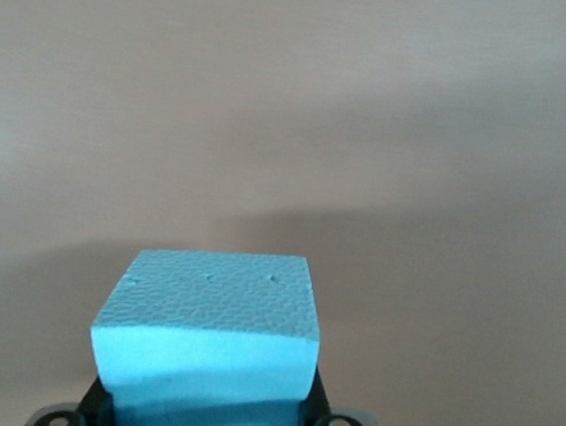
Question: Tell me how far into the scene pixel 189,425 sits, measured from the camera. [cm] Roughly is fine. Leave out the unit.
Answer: 13

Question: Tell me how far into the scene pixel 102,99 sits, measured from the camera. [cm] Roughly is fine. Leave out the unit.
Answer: 25

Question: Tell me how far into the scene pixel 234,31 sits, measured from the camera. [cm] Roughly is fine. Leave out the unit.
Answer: 25

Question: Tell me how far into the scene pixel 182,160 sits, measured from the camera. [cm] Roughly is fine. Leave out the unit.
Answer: 26

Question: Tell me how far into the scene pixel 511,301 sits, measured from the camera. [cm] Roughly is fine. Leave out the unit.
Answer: 31

